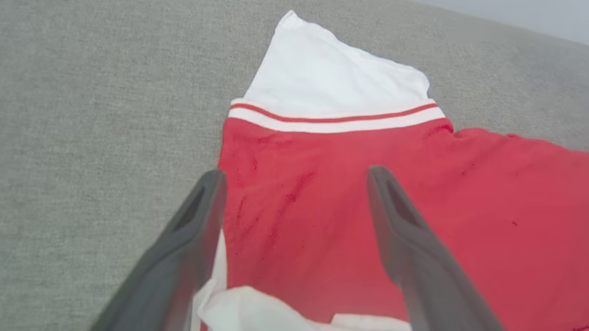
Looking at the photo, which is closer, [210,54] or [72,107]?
[72,107]

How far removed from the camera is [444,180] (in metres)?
0.262

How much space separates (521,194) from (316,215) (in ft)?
0.579

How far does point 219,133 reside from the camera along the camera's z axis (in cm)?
23.8

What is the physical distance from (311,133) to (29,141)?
0.168 metres

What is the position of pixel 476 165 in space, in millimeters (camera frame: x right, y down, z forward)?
(145, 0, 277)

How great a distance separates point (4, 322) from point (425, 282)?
19.1 centimetres

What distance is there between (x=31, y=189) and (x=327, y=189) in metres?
0.165

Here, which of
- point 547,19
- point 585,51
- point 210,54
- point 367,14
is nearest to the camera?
point 210,54

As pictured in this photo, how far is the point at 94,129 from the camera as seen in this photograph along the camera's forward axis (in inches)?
8.64

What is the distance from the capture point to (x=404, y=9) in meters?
0.387

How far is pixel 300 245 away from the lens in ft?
0.690

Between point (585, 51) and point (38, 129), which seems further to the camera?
point (585, 51)

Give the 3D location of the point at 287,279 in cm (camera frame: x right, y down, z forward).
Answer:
(-0.4, 6.3, 20.1)

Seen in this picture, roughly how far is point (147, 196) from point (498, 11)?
0.661 meters

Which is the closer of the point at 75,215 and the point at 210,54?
the point at 75,215

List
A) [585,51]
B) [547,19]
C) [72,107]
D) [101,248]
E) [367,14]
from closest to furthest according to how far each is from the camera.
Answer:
[101,248]
[72,107]
[367,14]
[585,51]
[547,19]

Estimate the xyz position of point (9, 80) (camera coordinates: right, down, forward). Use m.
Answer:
(-0.177, -0.053, 0.224)

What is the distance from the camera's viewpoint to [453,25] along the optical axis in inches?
15.56

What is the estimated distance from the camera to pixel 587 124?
350mm

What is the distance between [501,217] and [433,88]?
12.5 cm

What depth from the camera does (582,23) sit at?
63.1cm

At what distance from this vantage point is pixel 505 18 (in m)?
0.614
